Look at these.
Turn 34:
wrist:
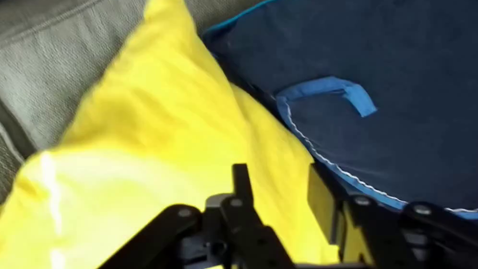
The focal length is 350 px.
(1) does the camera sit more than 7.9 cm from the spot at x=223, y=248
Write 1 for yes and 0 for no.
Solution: 1
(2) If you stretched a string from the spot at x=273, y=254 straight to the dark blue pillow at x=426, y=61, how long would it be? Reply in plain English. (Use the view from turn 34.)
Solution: About 27 cm apart.
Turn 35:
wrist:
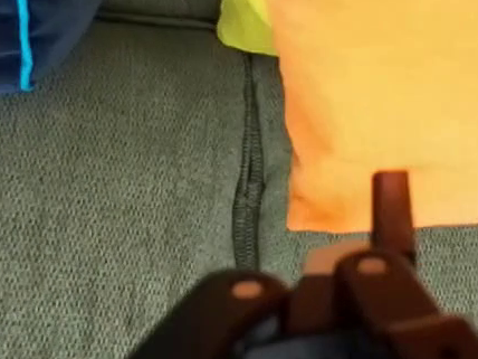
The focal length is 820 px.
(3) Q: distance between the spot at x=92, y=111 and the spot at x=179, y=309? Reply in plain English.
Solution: 42 cm
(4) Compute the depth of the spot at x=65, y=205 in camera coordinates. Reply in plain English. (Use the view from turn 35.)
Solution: 50 cm.
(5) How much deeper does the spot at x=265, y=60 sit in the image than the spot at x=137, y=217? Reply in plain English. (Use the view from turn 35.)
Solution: Just about 9 cm.
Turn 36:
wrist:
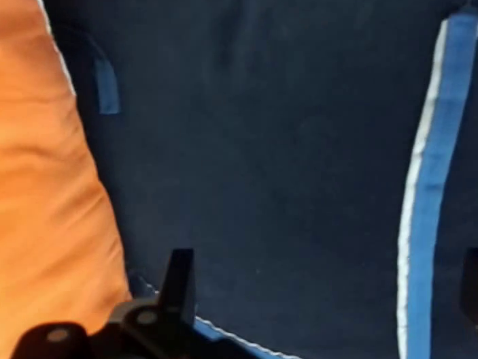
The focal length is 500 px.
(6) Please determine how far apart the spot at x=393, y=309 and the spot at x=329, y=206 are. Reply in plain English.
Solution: It's about 8 cm.
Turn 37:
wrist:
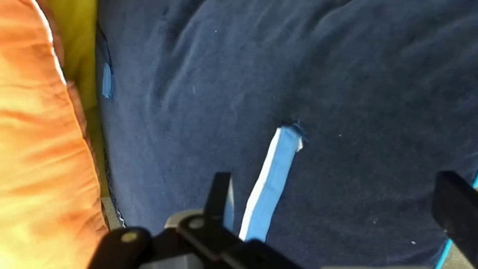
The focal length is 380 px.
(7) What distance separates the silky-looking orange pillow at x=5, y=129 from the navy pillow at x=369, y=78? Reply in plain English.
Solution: The distance is about 28 cm.
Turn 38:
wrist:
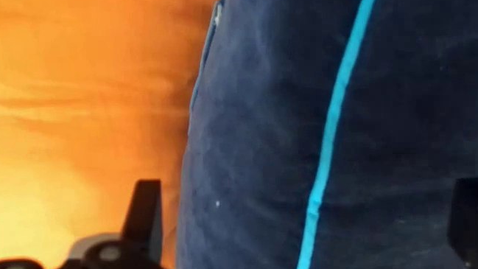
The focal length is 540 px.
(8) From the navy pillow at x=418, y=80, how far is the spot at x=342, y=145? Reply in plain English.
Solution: They're about 3 cm apart.
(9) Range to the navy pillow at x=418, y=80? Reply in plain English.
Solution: Approximately 18 cm.
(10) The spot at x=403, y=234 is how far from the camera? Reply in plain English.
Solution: The depth is 19 cm.
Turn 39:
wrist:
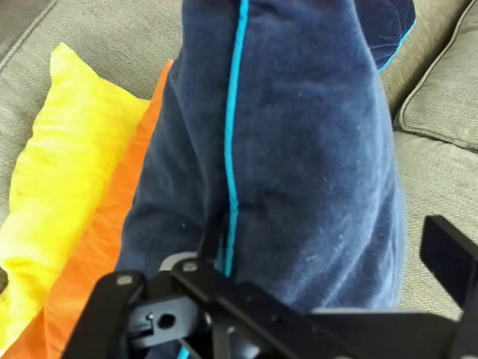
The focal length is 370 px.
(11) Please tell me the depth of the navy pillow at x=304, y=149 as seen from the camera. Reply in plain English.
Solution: Depth: 15 cm.
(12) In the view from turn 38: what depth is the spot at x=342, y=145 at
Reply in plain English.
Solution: Close to 19 cm.
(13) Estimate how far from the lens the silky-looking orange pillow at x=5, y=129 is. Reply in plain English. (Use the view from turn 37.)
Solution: The depth is 31 cm.
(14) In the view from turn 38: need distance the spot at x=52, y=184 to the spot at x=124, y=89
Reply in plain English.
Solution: Roughly 7 cm in a straight line.
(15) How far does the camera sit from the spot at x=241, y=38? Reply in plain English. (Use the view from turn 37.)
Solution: It's 26 cm away.
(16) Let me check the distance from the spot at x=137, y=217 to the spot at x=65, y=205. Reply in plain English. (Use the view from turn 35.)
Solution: My estimate is 4 cm.
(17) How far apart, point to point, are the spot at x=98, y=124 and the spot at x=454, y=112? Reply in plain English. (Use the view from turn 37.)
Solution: Looks like 37 cm.
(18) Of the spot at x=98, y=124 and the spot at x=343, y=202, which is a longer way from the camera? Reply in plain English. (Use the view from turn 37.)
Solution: It would be the spot at x=98, y=124.
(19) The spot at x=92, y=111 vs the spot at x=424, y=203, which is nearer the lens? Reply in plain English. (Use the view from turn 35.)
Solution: Going with the spot at x=424, y=203.
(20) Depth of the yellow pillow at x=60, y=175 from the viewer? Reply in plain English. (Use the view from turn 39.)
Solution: Around 47 cm.
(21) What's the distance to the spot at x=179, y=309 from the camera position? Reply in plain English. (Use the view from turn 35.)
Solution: Roughly 12 cm.
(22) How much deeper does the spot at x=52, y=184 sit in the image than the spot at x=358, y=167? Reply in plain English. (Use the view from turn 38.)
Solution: About 10 cm further away.
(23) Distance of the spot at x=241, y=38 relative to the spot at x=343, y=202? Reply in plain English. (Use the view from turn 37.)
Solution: It's about 13 cm.
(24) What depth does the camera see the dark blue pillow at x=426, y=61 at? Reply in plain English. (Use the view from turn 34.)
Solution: Approximately 30 cm.
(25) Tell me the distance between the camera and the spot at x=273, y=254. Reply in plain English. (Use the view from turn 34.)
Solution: It's 9 cm away.
